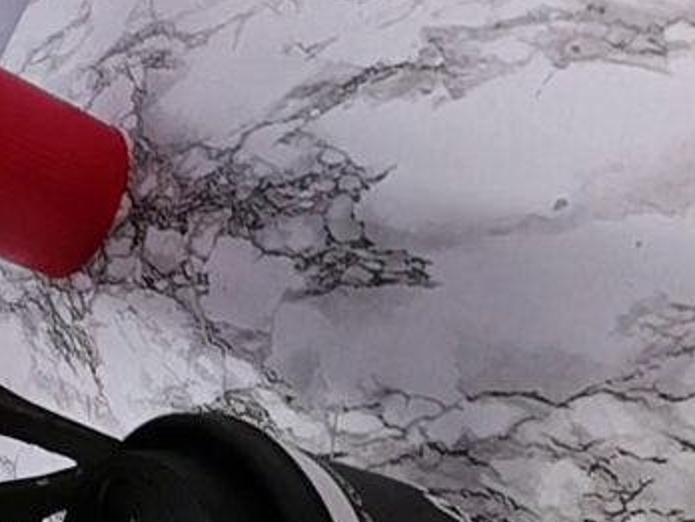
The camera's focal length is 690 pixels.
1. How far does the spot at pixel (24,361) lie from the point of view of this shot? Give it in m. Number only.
0.412
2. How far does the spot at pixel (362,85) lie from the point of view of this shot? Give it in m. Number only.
0.316
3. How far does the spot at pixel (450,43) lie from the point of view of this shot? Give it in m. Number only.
0.294
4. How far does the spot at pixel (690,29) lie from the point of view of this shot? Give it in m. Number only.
0.232
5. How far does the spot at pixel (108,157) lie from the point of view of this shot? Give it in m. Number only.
0.397
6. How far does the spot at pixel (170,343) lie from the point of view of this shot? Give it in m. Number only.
0.333
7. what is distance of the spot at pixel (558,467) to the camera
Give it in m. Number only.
0.211
